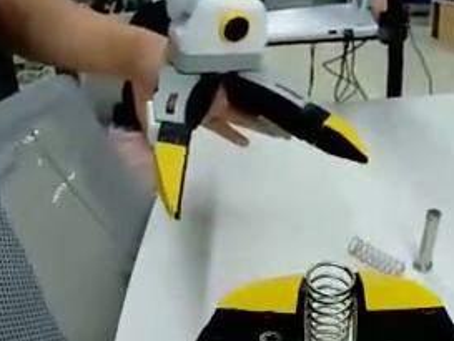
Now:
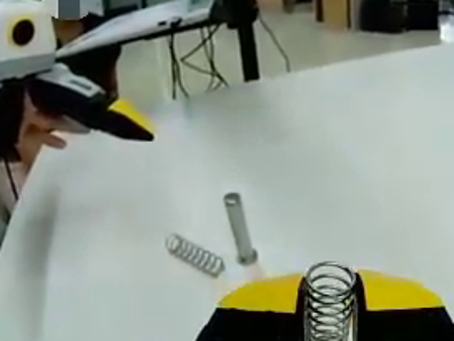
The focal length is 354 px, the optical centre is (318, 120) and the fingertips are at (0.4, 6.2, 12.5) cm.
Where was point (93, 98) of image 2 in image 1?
[306, 110]
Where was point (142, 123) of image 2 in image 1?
[355, 144]
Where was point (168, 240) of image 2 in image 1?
[351, 242]
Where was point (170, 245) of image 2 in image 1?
[351, 247]
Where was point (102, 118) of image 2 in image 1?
[311, 130]
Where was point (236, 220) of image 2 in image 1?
[429, 233]
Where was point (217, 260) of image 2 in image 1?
[398, 264]
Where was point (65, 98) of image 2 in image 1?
[269, 101]
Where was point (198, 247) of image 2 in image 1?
[381, 251]
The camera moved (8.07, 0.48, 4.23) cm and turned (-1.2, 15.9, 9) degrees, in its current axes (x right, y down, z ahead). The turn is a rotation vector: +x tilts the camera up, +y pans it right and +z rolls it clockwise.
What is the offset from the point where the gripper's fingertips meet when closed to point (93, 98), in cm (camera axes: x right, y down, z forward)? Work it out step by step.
Match in image 1: (306, 110)
Lens distortion: too large to triangulate
Estimated depth ≈ 24.9 cm
Right of the camera ≈ -18.5 cm
Down from the camera ≈ -1.7 cm
From the fingertips = (right, down, depth) − fingertips = (-18.5, -1.7, 24.9) − (0.4, 6.2, 12.5) = (-18.9, -7.9, 12.4) cm
Between the fingers? no
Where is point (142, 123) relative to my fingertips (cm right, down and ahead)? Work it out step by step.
Match in image 1: (355, 144)
Lens distortion: too large to triangulate
Estimated depth ≈ 26.6 cm
Right of the camera ≈ -14.5 cm
Down from the camera ≈ 0.3 cm
From the fingertips = (right, down, depth) − fingertips = (-14.5, 0.3, 26.6) − (0.4, 6.2, 12.5) = (-14.9, -5.9, 14.1) cm
Between the fingers? no
